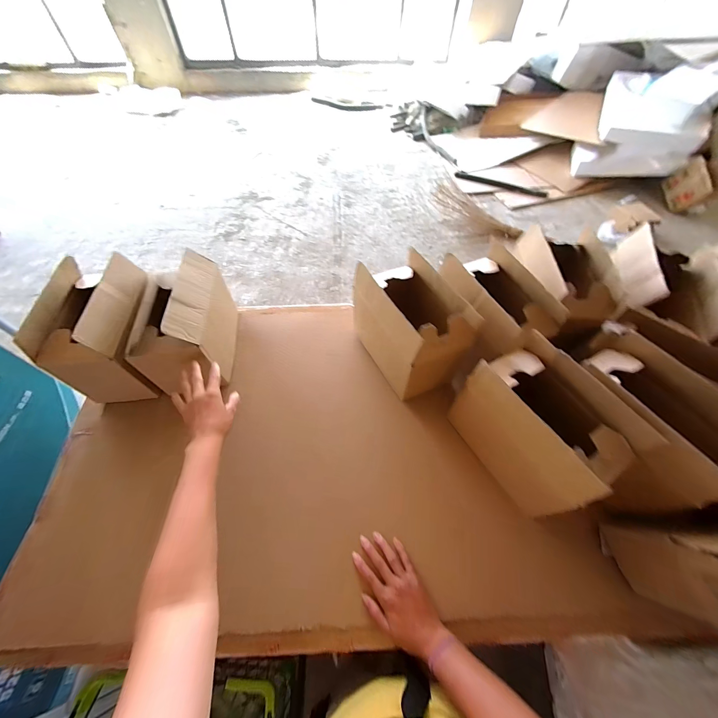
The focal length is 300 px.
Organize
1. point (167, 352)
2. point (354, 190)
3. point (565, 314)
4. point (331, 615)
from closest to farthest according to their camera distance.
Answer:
point (565, 314) → point (167, 352) → point (331, 615) → point (354, 190)

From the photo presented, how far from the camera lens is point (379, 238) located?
218.1 cm

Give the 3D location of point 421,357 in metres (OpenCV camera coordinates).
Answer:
(0.110, -0.003, 0.533)

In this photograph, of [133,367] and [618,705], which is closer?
[133,367]

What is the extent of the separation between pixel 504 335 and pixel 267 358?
50.5 centimetres

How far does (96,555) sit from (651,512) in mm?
938

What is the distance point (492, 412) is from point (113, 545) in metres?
0.707

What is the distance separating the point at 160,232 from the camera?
2.166 metres

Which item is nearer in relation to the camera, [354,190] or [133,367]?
[133,367]

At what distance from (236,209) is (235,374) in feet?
7.012

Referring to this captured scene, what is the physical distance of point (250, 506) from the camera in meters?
0.654

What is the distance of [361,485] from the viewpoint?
0.738 m

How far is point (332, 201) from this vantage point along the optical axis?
240.1 centimetres

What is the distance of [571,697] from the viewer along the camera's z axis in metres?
0.661

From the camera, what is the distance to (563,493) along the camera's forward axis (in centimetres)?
43.5

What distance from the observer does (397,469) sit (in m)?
0.736

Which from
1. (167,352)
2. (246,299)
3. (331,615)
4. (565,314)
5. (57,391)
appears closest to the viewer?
(565,314)

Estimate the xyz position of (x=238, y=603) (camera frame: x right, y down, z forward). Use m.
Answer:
(-0.239, 0.483, 0.598)

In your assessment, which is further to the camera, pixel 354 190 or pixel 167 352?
pixel 354 190

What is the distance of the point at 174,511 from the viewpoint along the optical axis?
381mm

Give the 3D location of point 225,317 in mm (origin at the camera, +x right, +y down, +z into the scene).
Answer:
(-320, -98, 723)

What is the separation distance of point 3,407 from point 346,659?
118.1cm

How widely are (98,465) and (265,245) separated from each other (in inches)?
71.95
